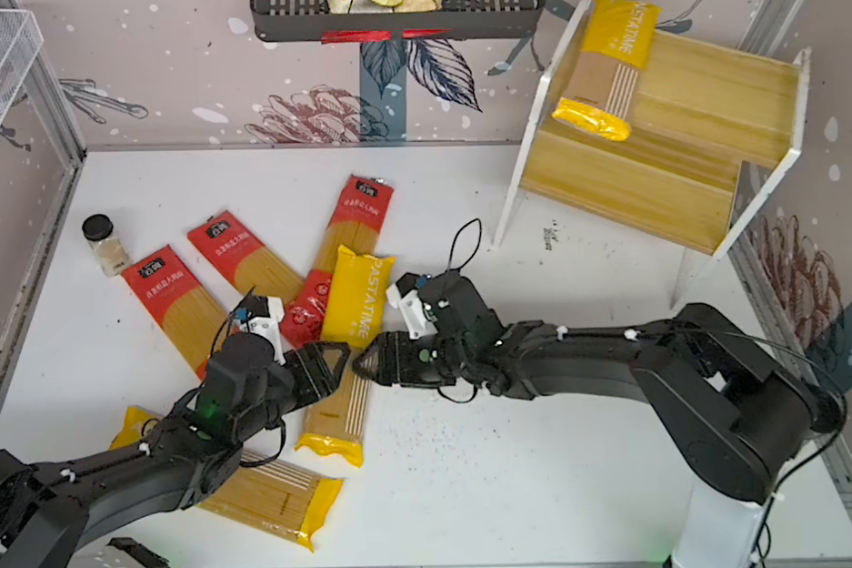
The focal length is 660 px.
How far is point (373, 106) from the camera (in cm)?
122.5
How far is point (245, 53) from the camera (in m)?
1.133
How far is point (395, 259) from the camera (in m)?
1.058
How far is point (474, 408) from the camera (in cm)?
90.9
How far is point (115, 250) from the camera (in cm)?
101.7
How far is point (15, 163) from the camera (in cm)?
111.5
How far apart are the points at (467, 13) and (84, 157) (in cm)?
75.3
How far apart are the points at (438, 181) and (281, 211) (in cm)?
28.5
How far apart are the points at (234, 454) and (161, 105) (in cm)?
73.4
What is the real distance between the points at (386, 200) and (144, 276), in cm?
41.8
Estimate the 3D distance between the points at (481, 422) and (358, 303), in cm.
23.6
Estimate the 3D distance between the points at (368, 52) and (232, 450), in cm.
70.9
